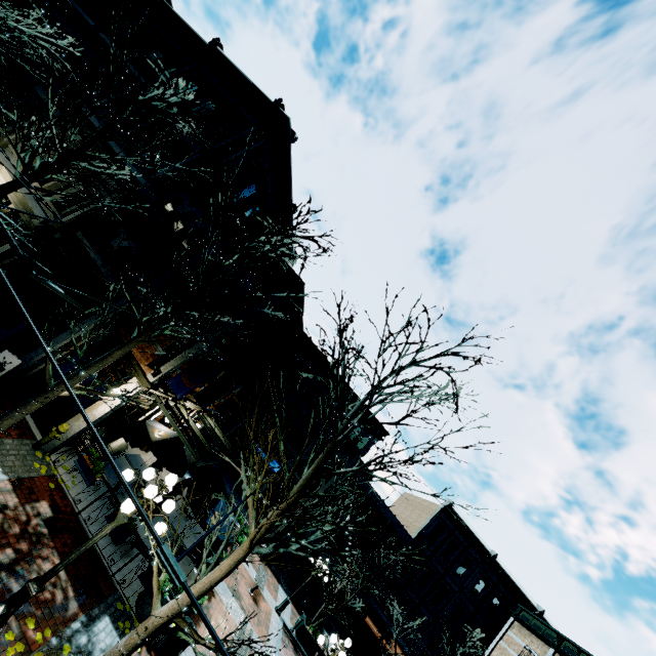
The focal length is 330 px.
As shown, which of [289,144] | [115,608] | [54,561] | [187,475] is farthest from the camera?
[187,475]

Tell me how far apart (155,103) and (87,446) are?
1074 centimetres

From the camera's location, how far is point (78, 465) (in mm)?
9648

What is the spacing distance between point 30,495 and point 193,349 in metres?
5.54

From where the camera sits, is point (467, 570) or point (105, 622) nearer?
point (105, 622)

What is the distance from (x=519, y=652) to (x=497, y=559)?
21.5ft

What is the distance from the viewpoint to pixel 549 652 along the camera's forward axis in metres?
19.8

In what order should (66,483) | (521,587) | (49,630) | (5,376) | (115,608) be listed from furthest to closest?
(521,587) → (5,376) → (66,483) → (115,608) → (49,630)

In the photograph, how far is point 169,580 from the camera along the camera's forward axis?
31.1ft

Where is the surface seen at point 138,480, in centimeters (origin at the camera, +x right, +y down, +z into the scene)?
(-389, 313, 675)

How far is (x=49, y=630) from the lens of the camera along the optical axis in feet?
21.7

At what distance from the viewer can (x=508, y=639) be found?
2264 cm

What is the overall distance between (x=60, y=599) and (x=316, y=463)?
21.8 feet

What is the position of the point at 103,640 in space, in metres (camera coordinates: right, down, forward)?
(-5.19, 7.20, 7.56)

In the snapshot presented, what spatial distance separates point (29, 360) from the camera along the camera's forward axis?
427 inches

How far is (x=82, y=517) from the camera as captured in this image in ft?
31.1

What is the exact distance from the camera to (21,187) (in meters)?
8.95

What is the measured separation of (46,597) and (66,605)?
535mm

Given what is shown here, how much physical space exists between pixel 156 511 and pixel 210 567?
4.89 metres

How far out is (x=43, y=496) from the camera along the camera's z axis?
8.85 m

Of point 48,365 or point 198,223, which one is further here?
point 198,223

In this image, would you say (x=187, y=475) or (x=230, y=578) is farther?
(x=187, y=475)

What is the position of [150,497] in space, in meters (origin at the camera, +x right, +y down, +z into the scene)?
(-3.41, 3.25, 6.29)
